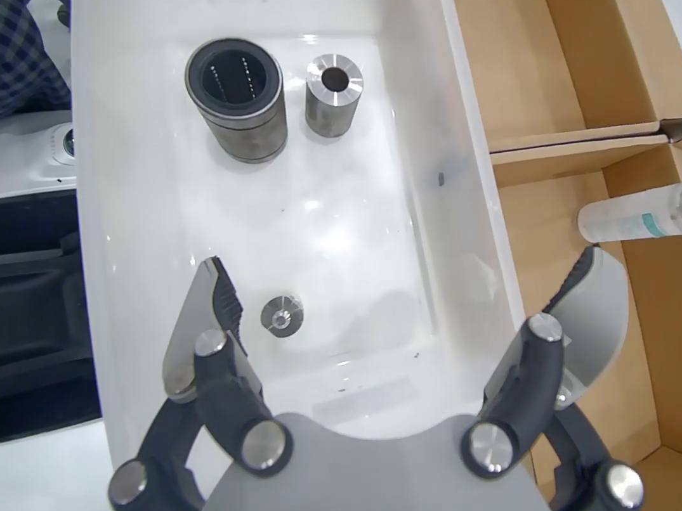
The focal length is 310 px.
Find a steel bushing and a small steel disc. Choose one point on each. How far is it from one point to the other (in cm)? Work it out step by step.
Steel bushing: at (333, 86), depth: about 21.1 cm
Small steel disc: at (283, 314), depth: about 22.2 cm
Offset across the image: about 16.6 cm
Depth offset = 22.2 - 21.1 = 1.1 cm
Straight-line distance = sqrt(offset across the image^2 + depth offset^2) = sqrt(16.6^2 + 1.1^2) = 16.6 cm
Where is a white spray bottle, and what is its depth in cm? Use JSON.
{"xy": [648, 217], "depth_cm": 22.8}
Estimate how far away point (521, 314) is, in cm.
16.4
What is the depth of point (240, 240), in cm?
22.6
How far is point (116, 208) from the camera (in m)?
0.139
